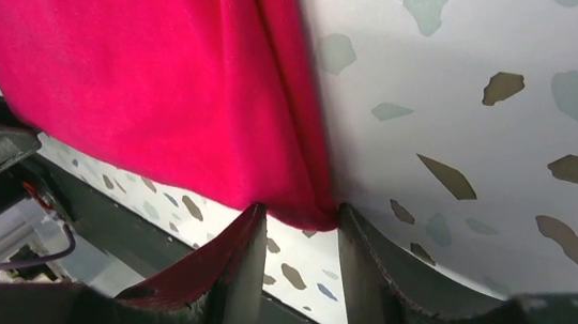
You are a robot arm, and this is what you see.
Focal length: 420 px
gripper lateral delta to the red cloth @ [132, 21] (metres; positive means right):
-0.06
